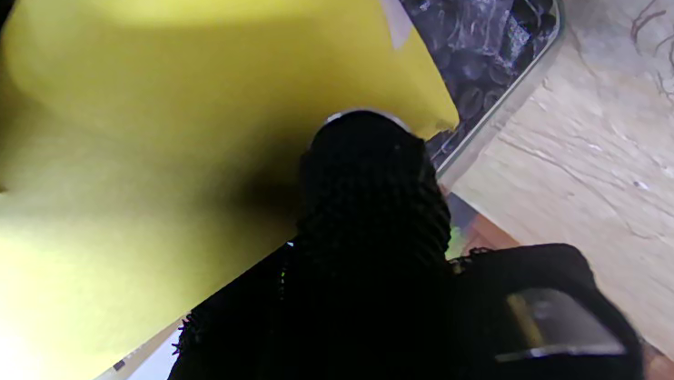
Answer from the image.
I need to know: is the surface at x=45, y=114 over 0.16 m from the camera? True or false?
False.
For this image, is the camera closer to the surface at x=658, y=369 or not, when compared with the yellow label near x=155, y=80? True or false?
False.
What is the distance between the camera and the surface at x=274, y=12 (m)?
0.077 m.
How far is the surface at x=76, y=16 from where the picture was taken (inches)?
2.8 in.
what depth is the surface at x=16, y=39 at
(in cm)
7.3 cm.
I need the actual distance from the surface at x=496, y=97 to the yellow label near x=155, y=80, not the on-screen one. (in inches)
4.2 in.
